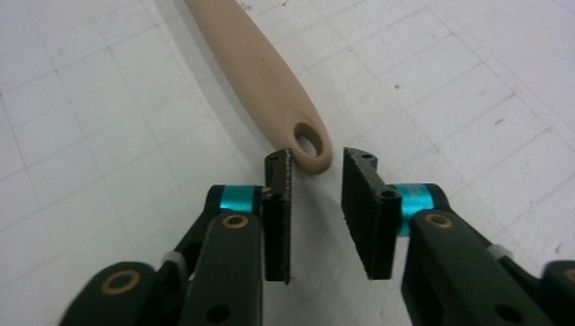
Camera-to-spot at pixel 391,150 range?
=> about 118 millimeters
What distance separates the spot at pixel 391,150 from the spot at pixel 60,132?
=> about 135 millimeters
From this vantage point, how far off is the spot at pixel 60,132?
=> about 120 millimeters
